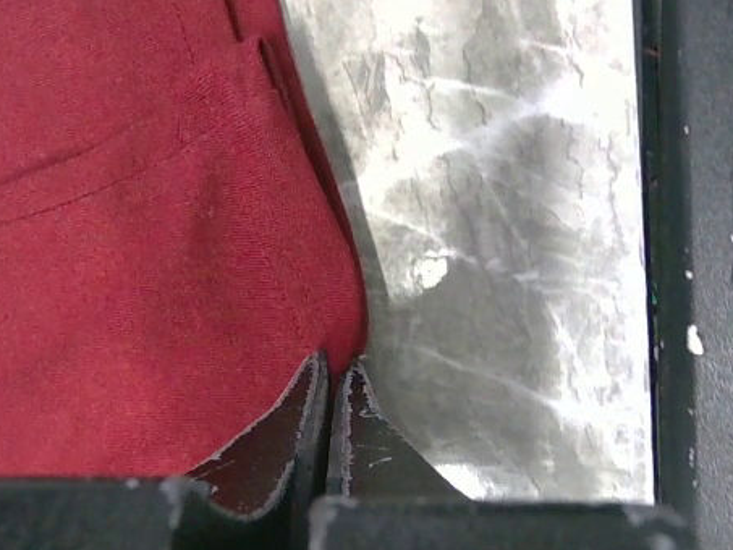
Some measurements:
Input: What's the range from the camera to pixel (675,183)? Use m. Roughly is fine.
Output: 0.13 m from the camera.
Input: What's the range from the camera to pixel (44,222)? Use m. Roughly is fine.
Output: 0.17 m from the camera.
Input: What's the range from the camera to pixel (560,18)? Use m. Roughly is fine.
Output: 0.13 m from the camera.
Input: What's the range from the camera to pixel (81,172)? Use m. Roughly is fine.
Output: 0.17 m from the camera.
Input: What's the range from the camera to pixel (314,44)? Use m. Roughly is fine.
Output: 0.15 m from the camera.
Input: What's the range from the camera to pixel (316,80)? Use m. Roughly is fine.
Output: 0.15 m from the camera.
